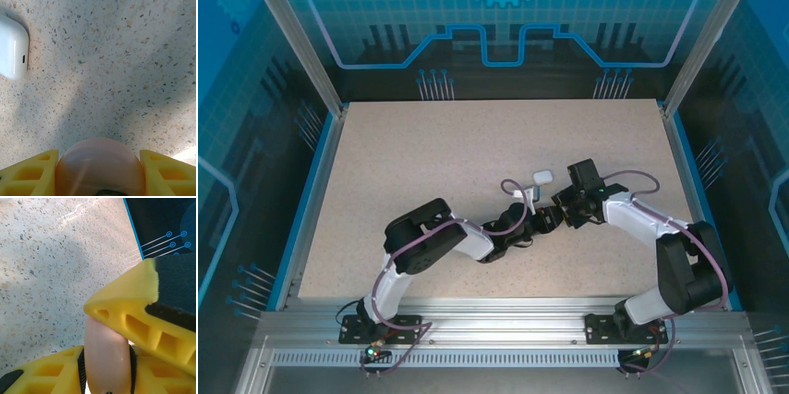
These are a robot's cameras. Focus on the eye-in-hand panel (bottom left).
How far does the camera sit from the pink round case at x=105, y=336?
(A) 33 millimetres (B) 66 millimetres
B
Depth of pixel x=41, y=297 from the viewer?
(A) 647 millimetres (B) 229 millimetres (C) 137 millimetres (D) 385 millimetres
C
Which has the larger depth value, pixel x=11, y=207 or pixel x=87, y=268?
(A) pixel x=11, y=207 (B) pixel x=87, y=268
B
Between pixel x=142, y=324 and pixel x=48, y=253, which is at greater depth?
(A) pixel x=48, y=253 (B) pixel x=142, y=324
A
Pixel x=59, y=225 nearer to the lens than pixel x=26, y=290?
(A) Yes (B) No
B
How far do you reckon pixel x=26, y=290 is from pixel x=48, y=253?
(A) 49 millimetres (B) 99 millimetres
A
